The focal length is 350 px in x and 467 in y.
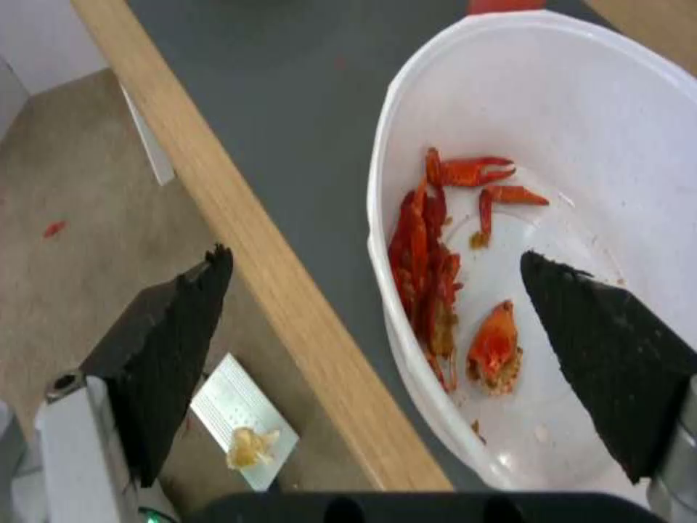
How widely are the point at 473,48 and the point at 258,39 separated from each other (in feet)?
0.646

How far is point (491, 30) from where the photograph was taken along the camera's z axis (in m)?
0.229

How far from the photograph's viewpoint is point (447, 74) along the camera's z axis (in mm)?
243

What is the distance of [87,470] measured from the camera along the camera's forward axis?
6.1 cm

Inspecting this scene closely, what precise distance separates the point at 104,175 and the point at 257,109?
1.139m

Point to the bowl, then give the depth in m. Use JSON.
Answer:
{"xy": [581, 145], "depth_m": 0.255}

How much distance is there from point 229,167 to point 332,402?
0.527 feet

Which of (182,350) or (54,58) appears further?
(54,58)

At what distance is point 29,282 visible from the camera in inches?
41.02

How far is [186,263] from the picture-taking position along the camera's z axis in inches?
43.03

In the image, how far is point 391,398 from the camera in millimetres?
239

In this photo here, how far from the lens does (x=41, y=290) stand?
1037 mm

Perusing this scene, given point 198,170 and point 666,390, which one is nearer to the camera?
point 666,390

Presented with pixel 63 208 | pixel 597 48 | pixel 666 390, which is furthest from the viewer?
pixel 63 208

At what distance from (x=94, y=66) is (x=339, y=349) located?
1.517 metres

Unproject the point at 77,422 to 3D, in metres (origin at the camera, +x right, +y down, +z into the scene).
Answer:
(-0.051, 0.023, 0.066)

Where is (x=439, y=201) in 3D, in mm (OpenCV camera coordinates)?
(68, -34, 270)

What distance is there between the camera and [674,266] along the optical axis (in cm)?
22.7
